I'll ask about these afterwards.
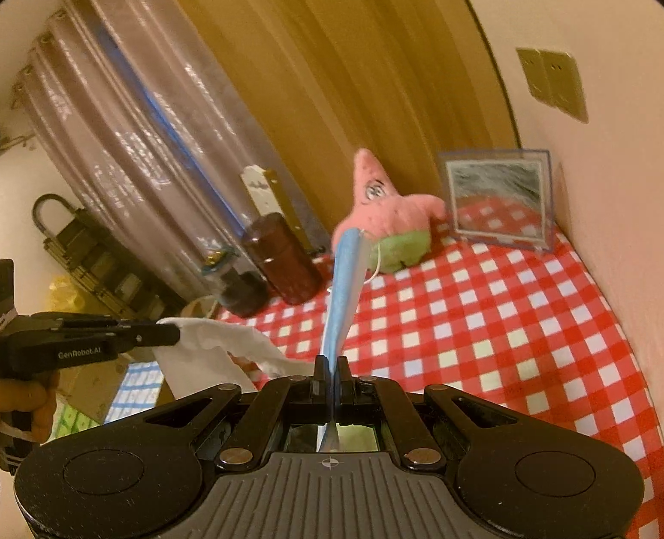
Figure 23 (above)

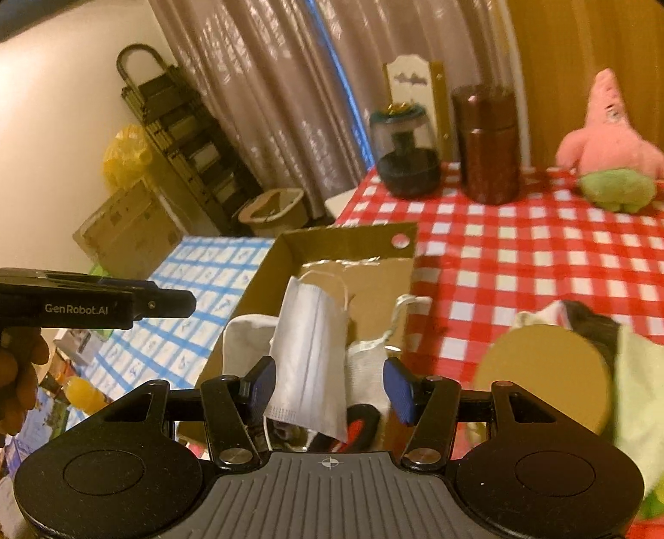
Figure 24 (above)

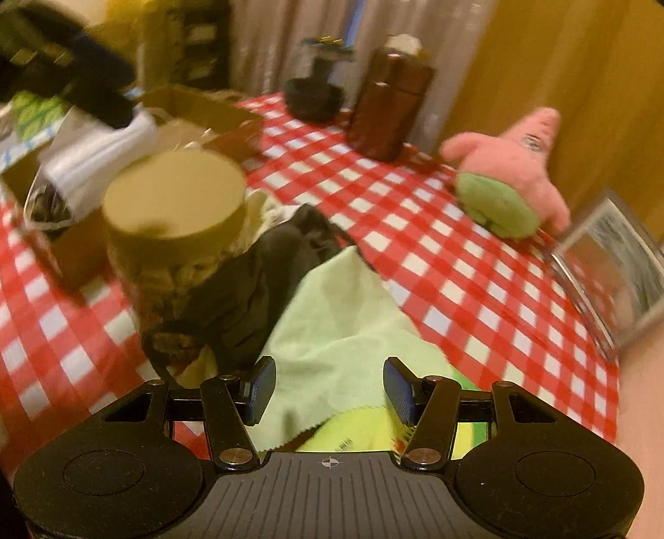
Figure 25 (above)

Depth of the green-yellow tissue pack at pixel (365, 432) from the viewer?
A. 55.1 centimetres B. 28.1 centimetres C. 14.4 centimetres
C
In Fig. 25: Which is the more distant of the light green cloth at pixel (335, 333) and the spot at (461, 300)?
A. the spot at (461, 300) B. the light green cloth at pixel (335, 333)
A
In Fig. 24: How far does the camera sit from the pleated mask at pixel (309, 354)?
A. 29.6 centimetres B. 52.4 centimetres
A
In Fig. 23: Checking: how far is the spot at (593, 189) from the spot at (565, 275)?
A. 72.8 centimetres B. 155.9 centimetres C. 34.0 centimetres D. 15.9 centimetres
D
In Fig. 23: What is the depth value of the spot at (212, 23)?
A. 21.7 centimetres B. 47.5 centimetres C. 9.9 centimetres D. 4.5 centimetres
B
